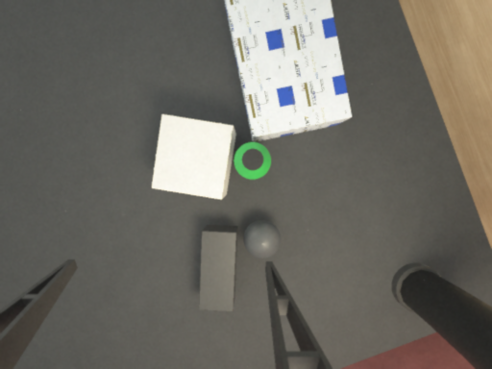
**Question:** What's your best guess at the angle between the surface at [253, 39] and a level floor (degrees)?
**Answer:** 0°.

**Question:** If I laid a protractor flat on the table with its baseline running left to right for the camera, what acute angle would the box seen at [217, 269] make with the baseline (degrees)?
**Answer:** 88°.

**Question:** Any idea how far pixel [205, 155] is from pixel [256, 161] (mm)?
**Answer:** 94 millimetres.

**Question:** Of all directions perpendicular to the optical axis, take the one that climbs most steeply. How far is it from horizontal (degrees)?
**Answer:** 3°.

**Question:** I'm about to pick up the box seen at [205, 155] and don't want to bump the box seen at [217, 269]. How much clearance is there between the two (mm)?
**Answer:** 60 millimetres.

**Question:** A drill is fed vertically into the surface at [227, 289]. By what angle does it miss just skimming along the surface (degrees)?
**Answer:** 90°.

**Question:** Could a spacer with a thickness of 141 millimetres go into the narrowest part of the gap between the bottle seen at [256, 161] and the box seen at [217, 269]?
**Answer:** No.

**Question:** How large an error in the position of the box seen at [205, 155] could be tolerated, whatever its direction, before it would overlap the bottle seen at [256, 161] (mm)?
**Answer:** 10 millimetres.

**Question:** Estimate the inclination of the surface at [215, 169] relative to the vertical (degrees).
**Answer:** 90°.

